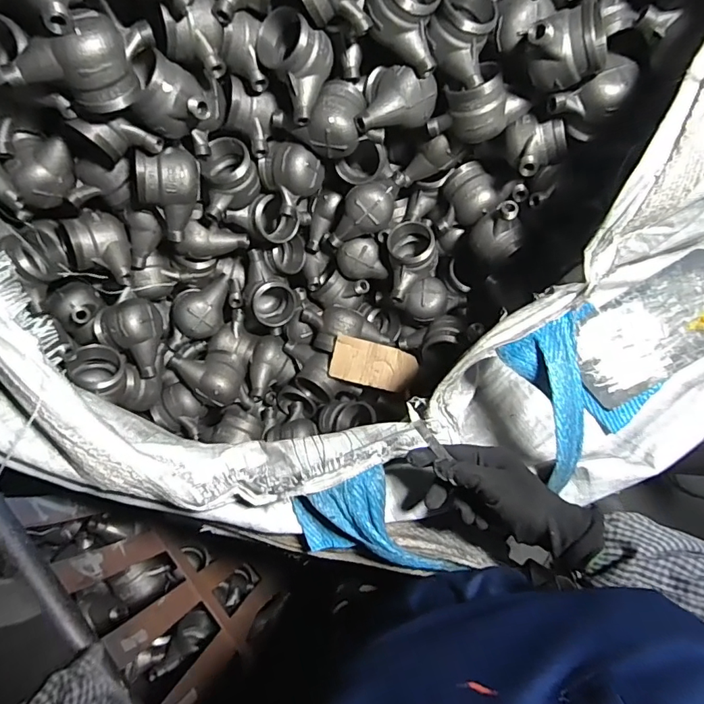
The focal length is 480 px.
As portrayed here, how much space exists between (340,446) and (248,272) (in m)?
0.431

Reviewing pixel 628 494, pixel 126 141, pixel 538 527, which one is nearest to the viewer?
pixel 538 527

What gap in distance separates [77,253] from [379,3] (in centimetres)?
54.4

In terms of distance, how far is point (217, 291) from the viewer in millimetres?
844

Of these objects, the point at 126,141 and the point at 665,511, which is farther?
the point at 665,511

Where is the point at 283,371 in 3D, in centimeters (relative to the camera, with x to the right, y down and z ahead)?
(-12.9, 3.6, 89.2)

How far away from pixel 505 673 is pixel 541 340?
0.335 meters

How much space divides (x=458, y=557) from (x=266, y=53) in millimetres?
686

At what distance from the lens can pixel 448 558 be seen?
1.769ft

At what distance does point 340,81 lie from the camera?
2.248ft

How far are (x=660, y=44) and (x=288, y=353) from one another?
684 millimetres

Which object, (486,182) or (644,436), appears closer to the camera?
(644,436)

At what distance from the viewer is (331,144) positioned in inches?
26.63

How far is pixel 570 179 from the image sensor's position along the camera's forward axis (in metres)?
0.712

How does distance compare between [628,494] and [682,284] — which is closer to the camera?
[682,284]

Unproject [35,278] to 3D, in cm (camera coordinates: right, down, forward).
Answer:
(-45.5, -10.6, 68.4)

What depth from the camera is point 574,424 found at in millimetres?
504

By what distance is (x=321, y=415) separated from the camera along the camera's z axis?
2.926 feet

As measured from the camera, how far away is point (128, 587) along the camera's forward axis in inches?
32.52

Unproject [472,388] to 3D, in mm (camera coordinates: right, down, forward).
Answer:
(161, 49, 634)

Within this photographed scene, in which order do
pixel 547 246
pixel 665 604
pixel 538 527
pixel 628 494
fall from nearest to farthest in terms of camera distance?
1. pixel 665 604
2. pixel 538 527
3. pixel 547 246
4. pixel 628 494

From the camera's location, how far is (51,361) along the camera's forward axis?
1.559 ft

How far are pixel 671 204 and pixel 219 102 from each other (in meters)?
0.595
